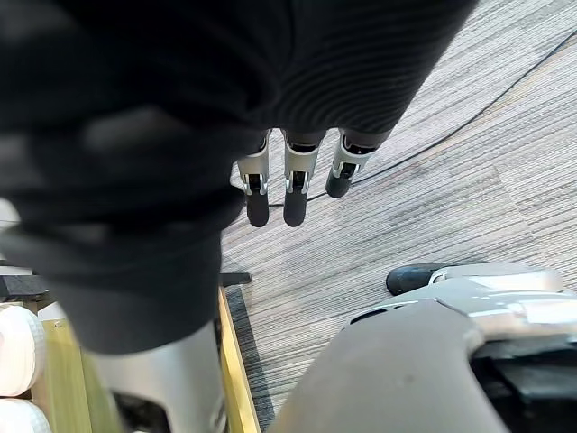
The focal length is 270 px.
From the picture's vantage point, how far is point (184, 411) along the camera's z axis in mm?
61

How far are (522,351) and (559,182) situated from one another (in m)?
0.519

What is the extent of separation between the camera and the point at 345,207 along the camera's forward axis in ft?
1.909

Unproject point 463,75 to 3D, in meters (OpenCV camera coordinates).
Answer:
(0.343, -0.288, 0.503)

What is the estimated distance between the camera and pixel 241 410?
0.540 meters

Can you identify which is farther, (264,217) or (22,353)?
(22,353)

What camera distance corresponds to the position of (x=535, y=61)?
453 mm

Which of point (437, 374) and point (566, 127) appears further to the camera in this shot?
point (566, 127)

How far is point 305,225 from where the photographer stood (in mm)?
620

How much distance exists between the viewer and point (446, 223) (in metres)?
0.493

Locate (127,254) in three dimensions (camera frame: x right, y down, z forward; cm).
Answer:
(-2.8, 0.5, 4.9)

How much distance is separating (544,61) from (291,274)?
606 mm

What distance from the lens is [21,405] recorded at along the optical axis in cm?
24.9

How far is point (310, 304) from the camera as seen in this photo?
1.954 ft

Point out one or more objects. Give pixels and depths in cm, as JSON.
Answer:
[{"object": "grey striped carpet", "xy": [433, 207], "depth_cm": 50.5}]

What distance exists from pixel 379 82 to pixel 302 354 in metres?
0.610

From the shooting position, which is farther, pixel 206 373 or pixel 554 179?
pixel 554 179

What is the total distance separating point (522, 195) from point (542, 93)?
17.8 centimetres
